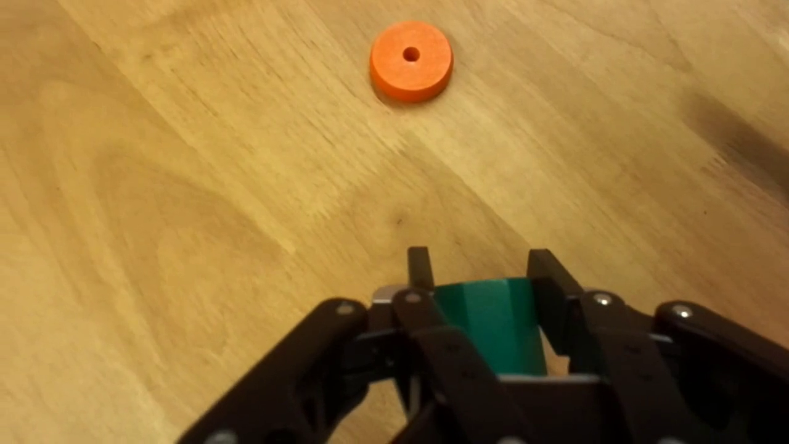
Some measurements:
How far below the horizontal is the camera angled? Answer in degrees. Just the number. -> 77
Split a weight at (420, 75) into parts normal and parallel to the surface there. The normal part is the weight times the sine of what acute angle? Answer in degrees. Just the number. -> 90
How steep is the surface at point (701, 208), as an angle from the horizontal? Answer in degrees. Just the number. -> 0
